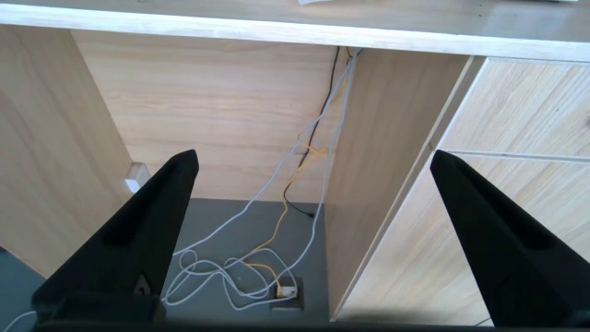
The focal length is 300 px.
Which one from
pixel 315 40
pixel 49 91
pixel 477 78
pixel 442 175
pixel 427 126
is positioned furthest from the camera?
pixel 49 91

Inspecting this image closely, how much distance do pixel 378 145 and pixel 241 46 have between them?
18.29 inches

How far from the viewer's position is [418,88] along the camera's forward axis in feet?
1.47

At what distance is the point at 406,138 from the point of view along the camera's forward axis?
0.48m

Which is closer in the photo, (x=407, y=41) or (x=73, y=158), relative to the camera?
(x=407, y=41)

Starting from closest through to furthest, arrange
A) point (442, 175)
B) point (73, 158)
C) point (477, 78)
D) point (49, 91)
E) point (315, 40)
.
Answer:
point (442, 175)
point (315, 40)
point (477, 78)
point (49, 91)
point (73, 158)

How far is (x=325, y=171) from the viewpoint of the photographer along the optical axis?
1162mm

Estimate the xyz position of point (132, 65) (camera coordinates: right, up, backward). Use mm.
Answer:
(-462, 296, -876)

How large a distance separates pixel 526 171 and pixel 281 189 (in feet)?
3.05

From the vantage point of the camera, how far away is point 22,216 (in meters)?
0.71

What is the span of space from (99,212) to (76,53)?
470mm

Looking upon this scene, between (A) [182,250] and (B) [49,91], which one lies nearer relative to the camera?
(B) [49,91]

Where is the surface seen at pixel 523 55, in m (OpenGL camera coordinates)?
(0.201, 0.101, -0.275)

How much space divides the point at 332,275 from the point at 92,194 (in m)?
0.80

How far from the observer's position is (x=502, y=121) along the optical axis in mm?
335

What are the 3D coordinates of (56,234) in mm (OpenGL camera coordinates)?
(-625, -170, -810)

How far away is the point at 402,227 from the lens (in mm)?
525

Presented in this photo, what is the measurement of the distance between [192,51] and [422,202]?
2.308 feet

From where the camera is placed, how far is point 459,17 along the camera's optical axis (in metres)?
0.29

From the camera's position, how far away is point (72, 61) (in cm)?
82.6

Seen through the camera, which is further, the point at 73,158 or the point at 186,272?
the point at 186,272

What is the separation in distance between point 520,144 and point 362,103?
0.41 m

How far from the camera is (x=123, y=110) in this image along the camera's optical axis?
994mm
